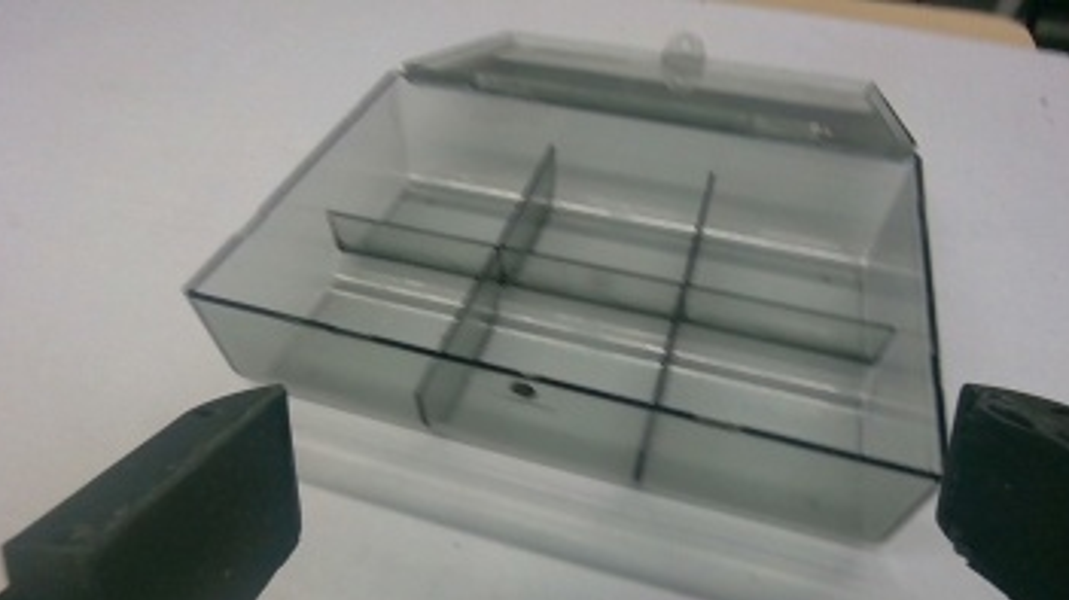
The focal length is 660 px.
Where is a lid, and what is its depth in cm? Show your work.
Pixel: (677, 89)
Opposite edges: (471, 45), (892, 113)
Span in the image = √((892 − 471)² + (113 − 45)²) = 426 px
Real span ≈ 20.8 cm
Depth = focal length × real span / span in the image = 660 × 20.8 / 426 = 32.2 cm
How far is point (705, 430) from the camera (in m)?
0.146
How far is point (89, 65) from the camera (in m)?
0.342
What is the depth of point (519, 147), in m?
0.251
